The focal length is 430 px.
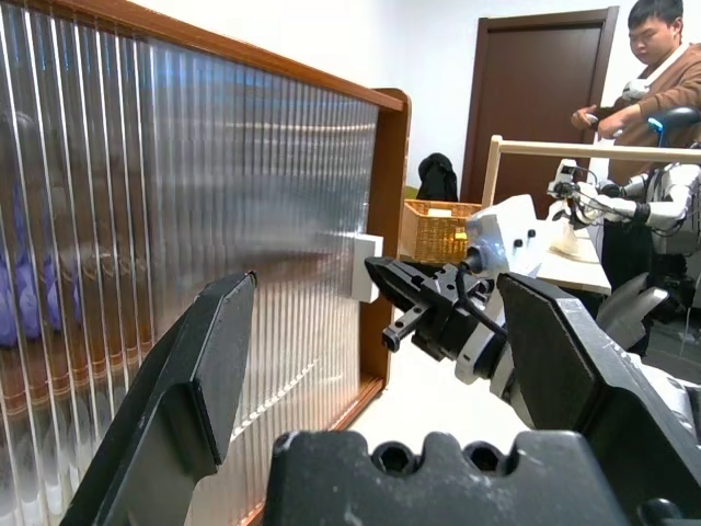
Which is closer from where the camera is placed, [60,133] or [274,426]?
[60,133]

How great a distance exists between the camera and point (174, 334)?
0.079 metres

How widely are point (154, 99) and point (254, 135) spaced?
0.220 ft

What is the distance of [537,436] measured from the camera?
0.204ft

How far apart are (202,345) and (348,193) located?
29.3 centimetres

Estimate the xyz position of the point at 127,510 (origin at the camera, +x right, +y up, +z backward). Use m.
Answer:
(-0.032, -0.036, -0.062)

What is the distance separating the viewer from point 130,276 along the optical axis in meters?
0.198

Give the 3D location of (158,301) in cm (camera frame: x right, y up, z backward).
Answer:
(-9.4, -1.8, -21.3)

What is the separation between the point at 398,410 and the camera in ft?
1.574

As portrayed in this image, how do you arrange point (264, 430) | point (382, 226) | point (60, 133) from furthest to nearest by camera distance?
point (382, 226), point (264, 430), point (60, 133)

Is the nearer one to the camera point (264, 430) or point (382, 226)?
point (264, 430)

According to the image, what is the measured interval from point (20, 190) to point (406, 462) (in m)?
0.165

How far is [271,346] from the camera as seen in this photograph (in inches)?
11.71

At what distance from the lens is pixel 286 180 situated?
0.284m

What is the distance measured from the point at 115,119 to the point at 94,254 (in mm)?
57

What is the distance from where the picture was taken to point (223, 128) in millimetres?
231

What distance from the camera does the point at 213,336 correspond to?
0.255 feet

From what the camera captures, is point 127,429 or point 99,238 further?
point 99,238

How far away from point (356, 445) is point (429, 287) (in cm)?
28.9

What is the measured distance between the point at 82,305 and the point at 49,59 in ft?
0.313

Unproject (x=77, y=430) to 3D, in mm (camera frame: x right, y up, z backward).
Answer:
(-121, -73, -191)

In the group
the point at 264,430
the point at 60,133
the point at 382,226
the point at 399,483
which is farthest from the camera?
the point at 382,226

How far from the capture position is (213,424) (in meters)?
0.075
